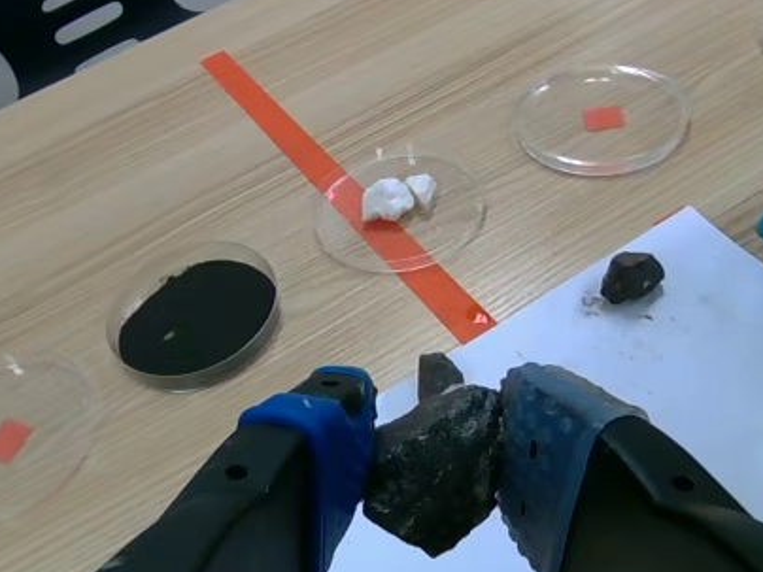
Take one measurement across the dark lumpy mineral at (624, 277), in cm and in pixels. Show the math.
Physical size ~ 2.8 cm
Endpoints: (603, 277), (663, 277)
Size in the image = 663 - 603 = 60 px
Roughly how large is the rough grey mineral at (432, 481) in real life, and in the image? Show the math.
Physical size ~ 3.1 cm
Endpoints: (420, 548), (450, 390)
Size in the image = sqrt((450 - 420)**2 + (548 - 390)**2) = 161 px
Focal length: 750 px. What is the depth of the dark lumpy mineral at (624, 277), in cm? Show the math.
Distance = focal length * physical size / size in the image = 750 * 2.8 / 60 = 35.0 cm
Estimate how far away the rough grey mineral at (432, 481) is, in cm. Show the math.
Distance = focal length * physical size / size in the image = 750 * 3.1 / 161 = 14.4 cm
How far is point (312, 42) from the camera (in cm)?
51.7
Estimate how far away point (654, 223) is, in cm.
36.5
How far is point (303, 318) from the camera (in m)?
0.37
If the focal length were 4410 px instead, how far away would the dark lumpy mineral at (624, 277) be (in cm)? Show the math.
Distance = focal length * physical size / size in the image = 4410 * 2.8 / 60 = 205.8 cm
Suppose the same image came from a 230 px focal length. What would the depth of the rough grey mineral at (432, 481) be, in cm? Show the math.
Distance = focal length * physical size / size in the image = 230 * 3.1 / 161 = 4.4 cm
